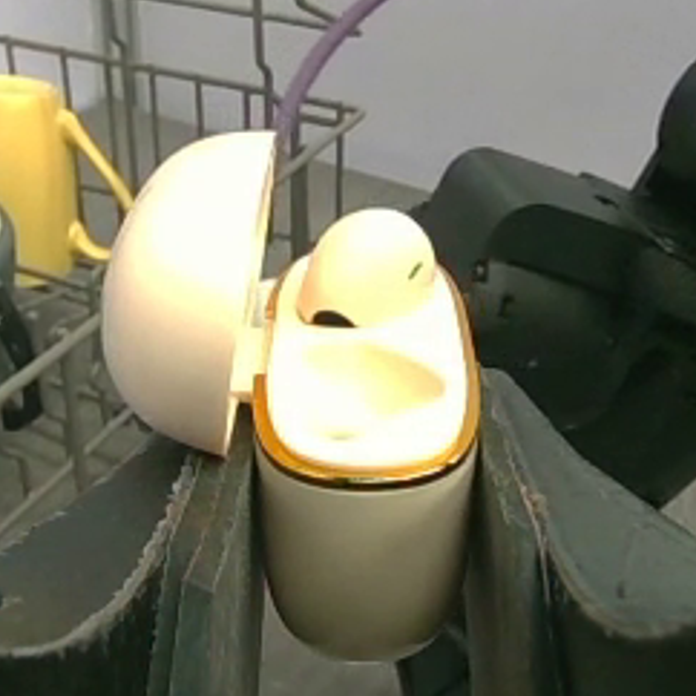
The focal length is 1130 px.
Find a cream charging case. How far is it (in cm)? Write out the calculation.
Location: (366, 412)
Edge pixels: (161, 167), (460, 579)
Size in pixels = √((460 − 161)² + (579 − 167)²) = 509 px
Physical size ≈ 5.1 cm
Distance from the camera = focal length × physical size ÷ size in pixels = 1130 × 5.1 ÷ 509 = 11.3 cm
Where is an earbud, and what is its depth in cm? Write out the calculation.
Location: (372, 268)
Edge pixels: (309, 267), (435, 267)
Size in pixels = 435 − 309 = 126 px
Physical size ≈ 1.3 cm
Distance from the camera = focal length × physical size ÷ size in pixels = 1130 × 1.3 ÷ 126 = 11.7 cm
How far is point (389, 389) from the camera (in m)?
0.11
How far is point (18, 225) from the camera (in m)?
0.59
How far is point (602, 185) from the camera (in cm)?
31.4
